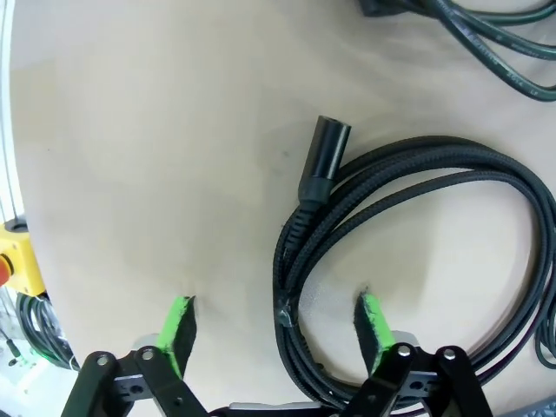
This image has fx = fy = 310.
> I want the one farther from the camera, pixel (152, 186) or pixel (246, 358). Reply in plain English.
My answer is pixel (246, 358).
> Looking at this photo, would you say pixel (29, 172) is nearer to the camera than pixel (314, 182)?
No.
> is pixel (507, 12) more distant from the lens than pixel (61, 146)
No.
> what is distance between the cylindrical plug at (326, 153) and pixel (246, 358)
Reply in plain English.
approx 4.9 inches
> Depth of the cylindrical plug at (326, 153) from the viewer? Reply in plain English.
Around 4.5 inches.
